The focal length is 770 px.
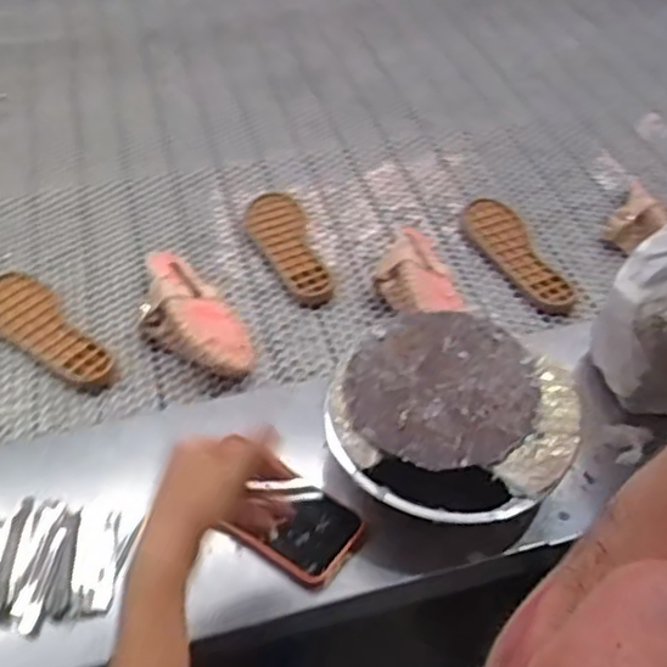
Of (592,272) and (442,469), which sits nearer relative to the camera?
(442,469)

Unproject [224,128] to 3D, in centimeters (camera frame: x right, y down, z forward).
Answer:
(-16.8, -31.5, 118.9)

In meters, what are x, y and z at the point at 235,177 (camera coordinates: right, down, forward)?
(-0.141, -0.224, 1.108)

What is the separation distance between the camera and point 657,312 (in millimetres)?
710

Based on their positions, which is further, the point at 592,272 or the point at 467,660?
the point at 592,272

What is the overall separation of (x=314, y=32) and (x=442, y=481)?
3.334 feet

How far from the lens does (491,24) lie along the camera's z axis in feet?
4.84

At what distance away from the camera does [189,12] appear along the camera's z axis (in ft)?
4.60

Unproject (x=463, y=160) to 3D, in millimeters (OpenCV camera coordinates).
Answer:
(190, -254, 1137)

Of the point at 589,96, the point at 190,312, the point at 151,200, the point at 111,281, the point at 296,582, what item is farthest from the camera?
the point at 589,96

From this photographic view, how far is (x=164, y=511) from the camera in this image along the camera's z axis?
0.52m

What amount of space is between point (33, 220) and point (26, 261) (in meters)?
0.09

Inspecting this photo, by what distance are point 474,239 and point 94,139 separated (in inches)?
22.78

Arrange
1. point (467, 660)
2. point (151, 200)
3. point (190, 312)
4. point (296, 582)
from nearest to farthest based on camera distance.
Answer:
point (296, 582), point (467, 660), point (190, 312), point (151, 200)

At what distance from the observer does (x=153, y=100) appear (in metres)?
1.21

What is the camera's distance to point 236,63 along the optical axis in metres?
1.35

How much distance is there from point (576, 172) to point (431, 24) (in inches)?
20.93

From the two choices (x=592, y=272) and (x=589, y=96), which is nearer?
(x=592, y=272)

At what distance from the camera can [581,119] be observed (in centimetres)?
120.0

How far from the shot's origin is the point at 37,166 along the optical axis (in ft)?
3.69

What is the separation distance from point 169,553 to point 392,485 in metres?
0.21

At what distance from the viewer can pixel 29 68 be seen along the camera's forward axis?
1287mm

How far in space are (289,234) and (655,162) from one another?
549 mm
